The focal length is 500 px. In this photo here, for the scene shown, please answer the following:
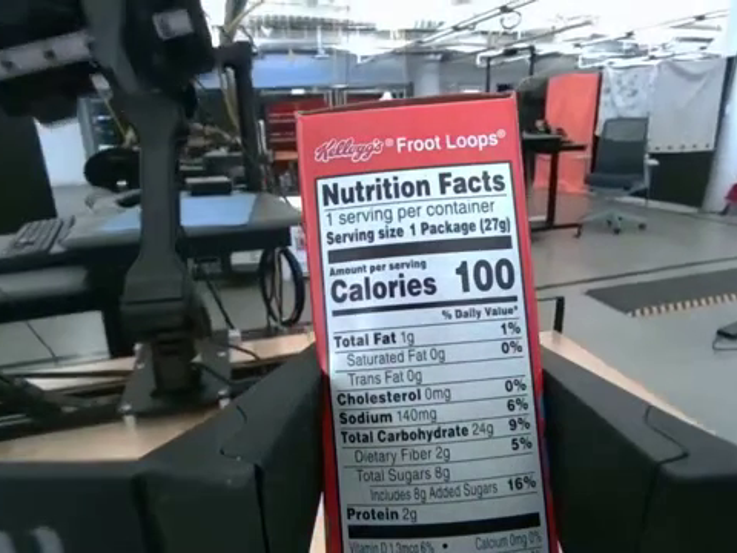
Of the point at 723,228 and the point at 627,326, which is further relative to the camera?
the point at 723,228

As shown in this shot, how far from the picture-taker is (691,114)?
16.415 ft

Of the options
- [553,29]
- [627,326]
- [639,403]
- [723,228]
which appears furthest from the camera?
[553,29]

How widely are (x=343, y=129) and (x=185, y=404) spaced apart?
1.831 ft

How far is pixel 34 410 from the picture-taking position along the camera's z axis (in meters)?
0.562

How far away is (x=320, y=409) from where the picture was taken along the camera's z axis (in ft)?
0.291

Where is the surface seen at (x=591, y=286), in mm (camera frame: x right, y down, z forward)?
(1547, 69, 3398)

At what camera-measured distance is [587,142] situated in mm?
5070

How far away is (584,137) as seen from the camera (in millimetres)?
5047

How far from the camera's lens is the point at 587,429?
0.249 ft

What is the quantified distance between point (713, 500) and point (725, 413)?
2.441m

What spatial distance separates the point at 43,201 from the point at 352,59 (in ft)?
10.834

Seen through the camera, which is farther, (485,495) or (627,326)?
(627,326)

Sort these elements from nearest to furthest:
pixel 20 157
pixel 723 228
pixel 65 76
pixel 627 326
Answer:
pixel 65 76 < pixel 627 326 < pixel 20 157 < pixel 723 228

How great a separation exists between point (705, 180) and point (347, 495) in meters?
6.313

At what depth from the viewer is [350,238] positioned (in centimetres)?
9.0

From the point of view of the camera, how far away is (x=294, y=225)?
102.8cm

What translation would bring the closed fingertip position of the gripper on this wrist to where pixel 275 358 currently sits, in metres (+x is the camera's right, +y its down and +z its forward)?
(-0.141, 0.095, 0.585)

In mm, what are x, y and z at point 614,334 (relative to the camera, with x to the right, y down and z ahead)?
(1371, 320, 2723)

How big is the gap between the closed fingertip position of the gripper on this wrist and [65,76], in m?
0.267

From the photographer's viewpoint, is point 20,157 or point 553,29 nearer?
point 20,157

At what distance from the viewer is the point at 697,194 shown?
5.251 meters

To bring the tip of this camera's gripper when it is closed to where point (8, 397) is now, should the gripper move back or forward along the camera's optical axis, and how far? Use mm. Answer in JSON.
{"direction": "forward", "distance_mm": 442}

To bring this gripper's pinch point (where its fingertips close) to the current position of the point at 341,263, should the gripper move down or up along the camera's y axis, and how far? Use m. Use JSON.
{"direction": "up", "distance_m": 0.022}

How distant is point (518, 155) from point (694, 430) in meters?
0.052

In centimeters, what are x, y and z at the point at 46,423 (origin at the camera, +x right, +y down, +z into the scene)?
(-36.6, 16.7, 56.7)
